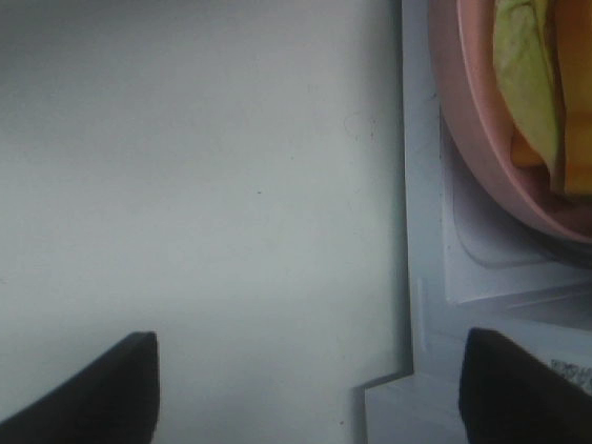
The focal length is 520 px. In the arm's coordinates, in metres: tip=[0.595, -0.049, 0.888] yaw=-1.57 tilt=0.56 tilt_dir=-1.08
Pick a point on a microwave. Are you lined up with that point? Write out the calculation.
Microwave: pixel (534, 268)
Going straight down, the gripper lands at: (158, 270)
Gap right in the picture ≈ 0.197 m
Gap up in the picture ≈ -0.008 m
Picture right, in the arm's axes = (cos(yaw), sin(yaw)) = (cos(-1.57), sin(-1.57)) = (0.001, -1.000)
Picture up, in the arm's axes = (-sin(yaw), cos(yaw)) = (1.000, 0.001)
Move = gap right × picture right + gap up × picture up = 0.197 × (0.001, -1.000) + (-0.008) × (1.000, 0.001) = (-0.008, -0.197) m
Goal = tip + move = (0.595, -0.049) + (-0.008, -0.197) = (0.587, -0.246) m
Length of the move = √((-0.008)² + (-0.197)²) = 0.197 m
Lined up (within 0.02 m)? 0.197 ≥ 0.02, so no
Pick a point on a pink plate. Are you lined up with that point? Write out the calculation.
Pink plate: pixel (460, 23)
Going straight down, the gripper lands at: (158, 270)
Gap right in the picture ≈ 0.117 m
Gap up in the picture ≈ 0.110 m
Picture right, in the arm's axes = (cos(yaw), sin(yaw)) = (cos(-1.57), sin(-1.57)) = (0.001, -1.000)
Picture up, in the arm's axes = (-sin(yaw), cos(yaw)) = (1.000, 0.001)
Move = gap right × picture right + gap up × picture up = 0.117 × (0.001, -1.000) + 0.110 × (1.000, 0.001) = (0.110, -0.117) m
Goal = tip + move = (0.595, -0.049) + (0.110, -0.117) = (0.705, -0.166) m
Length of the move = √(0.110² + (-0.117)²) = 0.161 m
Lined up (within 0.02 m)? 0.161 ≥ 0.02, so no
